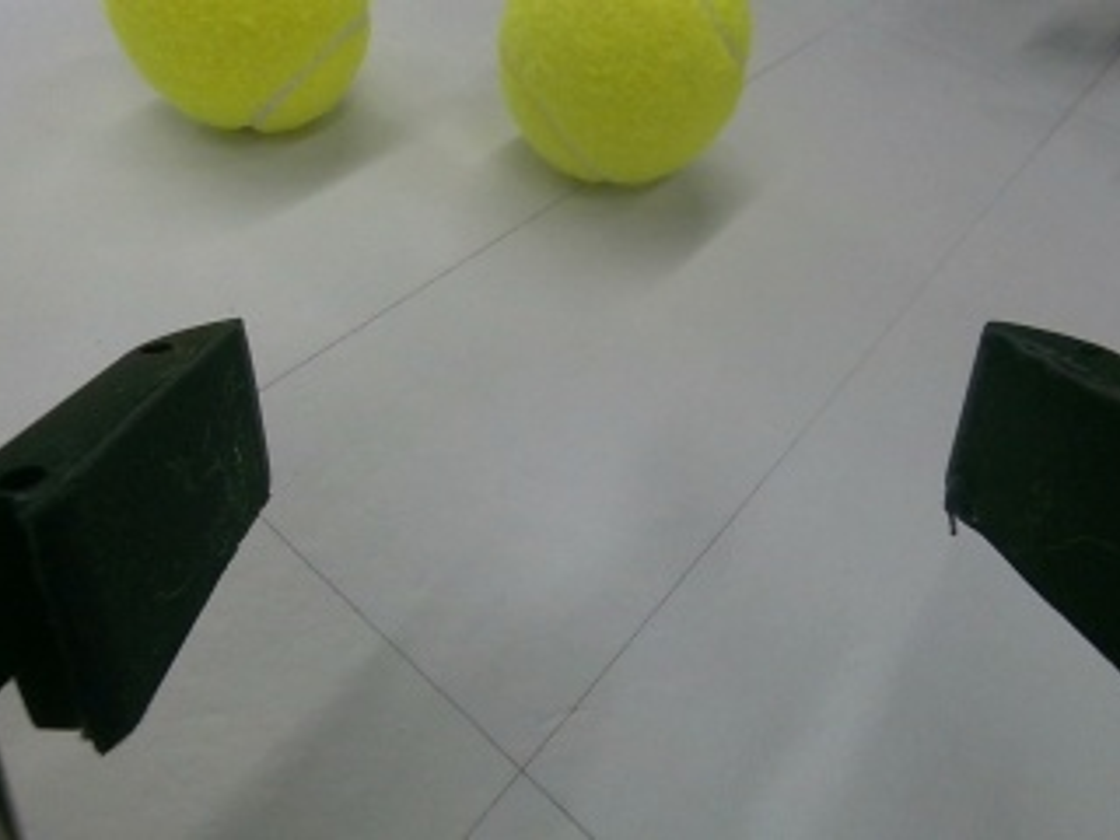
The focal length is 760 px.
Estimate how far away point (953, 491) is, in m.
0.09
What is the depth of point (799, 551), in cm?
14.7
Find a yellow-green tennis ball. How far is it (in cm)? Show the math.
Location: (253, 61)
Endpoints: (138, 66), (358, 66)
Apparent size = 358 - 138 = 220 px
Real size ≈ 5.4 cm
Distance from the camera = focal length × real size / apparent size = 760 × 5.4 / 220 = 18.7 cm
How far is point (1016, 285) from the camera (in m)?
0.21
